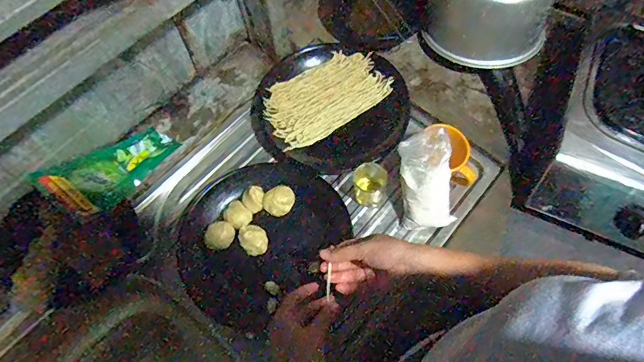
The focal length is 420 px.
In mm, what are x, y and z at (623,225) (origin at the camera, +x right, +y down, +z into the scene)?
(448, 66, 585)

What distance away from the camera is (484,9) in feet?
2.285

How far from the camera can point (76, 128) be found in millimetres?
656

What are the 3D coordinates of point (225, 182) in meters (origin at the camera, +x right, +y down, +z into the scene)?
(-0.148, 0.002, 0.672)

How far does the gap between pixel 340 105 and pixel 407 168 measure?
19.7 cm

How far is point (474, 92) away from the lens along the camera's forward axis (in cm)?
73.6

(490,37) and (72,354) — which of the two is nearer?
(72,354)

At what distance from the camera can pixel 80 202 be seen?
626 millimetres

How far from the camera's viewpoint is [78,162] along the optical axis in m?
0.655

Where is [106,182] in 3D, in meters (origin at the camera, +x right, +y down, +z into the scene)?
(-0.311, 0.003, 0.644)

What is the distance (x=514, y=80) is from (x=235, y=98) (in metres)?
0.493

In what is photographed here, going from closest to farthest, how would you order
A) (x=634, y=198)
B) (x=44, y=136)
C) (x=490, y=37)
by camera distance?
(x=634, y=198) → (x=44, y=136) → (x=490, y=37)

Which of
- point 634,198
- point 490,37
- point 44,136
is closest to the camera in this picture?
point 634,198

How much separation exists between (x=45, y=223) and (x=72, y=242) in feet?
0.139

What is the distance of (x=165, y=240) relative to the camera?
64.6cm

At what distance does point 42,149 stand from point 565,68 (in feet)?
2.640

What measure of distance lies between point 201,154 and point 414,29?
17.18 inches

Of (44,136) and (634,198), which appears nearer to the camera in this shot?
(634,198)

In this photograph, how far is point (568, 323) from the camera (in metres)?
0.236

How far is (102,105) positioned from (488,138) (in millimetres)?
623

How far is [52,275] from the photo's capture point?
633 millimetres

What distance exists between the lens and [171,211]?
0.670 meters

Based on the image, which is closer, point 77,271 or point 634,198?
point 634,198
